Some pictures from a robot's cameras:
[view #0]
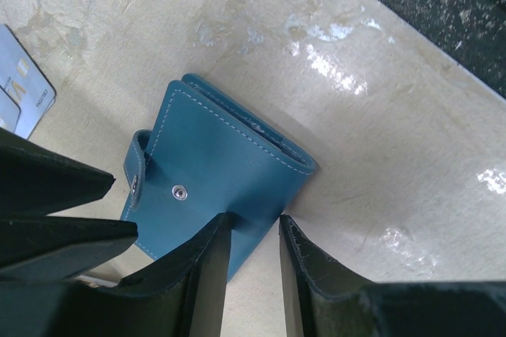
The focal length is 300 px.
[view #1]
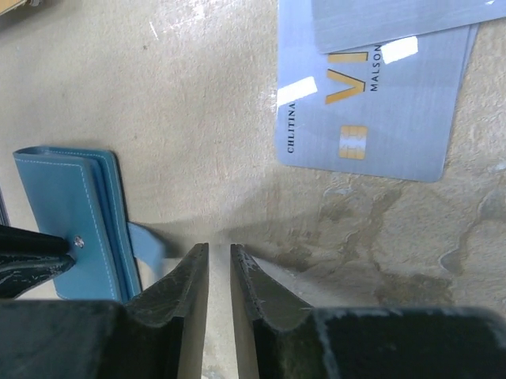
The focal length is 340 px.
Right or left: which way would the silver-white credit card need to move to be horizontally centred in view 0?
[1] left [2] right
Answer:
[2]
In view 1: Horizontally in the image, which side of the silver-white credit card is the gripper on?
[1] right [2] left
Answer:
[2]
